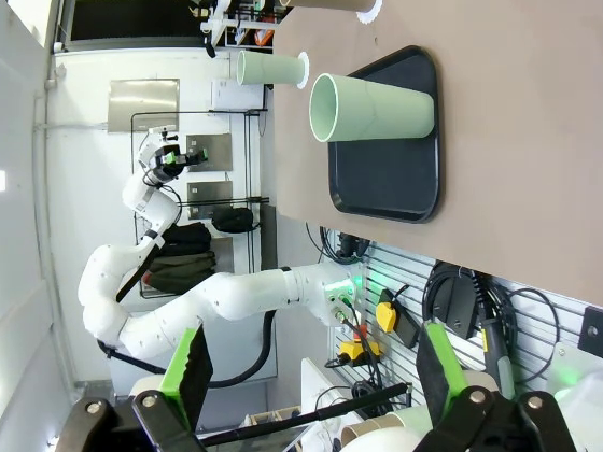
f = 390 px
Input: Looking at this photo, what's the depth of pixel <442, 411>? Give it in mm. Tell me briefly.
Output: From the viewpoint of this photo, pixel <442, 411> is 103 mm away.
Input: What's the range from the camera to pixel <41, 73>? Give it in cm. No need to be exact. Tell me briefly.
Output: From the viewpoint of this photo, pixel <41, 73> is 339 cm away.
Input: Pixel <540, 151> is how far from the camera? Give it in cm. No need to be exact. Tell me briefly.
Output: In this image, the depth of pixel <540, 151> is roughly 36 cm.
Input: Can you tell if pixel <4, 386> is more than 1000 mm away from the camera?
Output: Yes
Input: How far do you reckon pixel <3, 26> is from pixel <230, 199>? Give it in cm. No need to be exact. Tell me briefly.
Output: The actual distance between pixel <3, 26> and pixel <230, 199> is close to 304 cm.
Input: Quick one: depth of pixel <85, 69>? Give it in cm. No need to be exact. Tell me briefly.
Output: Pixel <85, 69> sits 372 cm from the camera.
